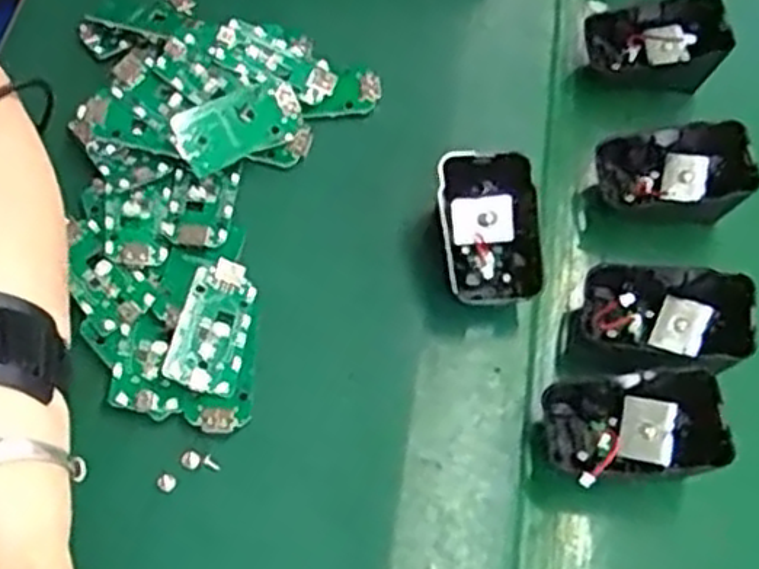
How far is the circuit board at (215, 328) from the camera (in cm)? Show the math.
Edges: (236, 262), (193, 393)
Real size ≈ 6.2 cm
Apparent size = √((236 - 193)² + (393 - 262)²) = 138 px
Focal length ≈ 910 px
Distance = focal length × real size / apparent size = 910 × 6.2 / 138 = 40.9 cm
